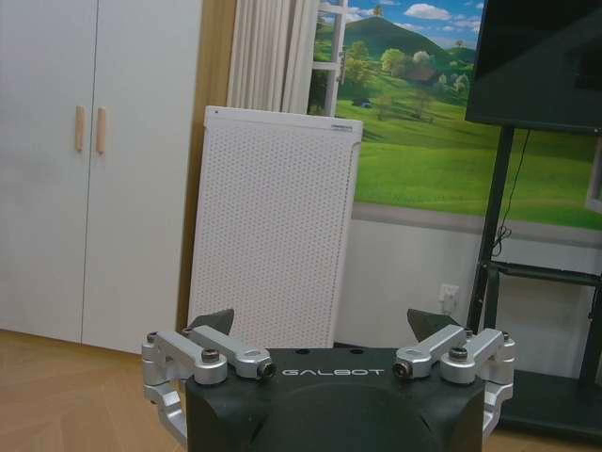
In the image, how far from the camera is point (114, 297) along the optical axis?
1447 mm

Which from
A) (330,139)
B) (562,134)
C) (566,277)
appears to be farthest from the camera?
(562,134)

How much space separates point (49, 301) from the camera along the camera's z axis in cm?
148.7

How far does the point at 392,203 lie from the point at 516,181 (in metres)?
0.560

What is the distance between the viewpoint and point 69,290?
1470 mm

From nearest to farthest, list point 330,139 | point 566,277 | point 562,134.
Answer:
point 330,139
point 566,277
point 562,134

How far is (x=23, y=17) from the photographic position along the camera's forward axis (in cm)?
136.0

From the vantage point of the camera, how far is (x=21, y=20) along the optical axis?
1362mm

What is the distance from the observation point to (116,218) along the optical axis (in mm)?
1406

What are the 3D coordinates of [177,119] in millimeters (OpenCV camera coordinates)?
(-452, -407, 1331)

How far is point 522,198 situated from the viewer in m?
1.671

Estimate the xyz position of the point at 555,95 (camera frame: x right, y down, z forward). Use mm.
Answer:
(951, -513, 1380)

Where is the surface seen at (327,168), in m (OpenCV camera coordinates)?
(0.086, -0.217, 1.261)

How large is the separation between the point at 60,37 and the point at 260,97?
766 mm

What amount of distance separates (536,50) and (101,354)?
2098mm

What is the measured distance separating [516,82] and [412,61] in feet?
1.535

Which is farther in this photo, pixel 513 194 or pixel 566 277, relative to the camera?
pixel 513 194

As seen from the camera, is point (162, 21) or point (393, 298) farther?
point (393, 298)

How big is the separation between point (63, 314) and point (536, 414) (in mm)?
1874

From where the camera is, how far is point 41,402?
4.053ft

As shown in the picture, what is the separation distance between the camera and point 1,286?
1.506m

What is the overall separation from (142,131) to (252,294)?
72.1 centimetres

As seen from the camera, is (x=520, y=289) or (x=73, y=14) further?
(x=520, y=289)
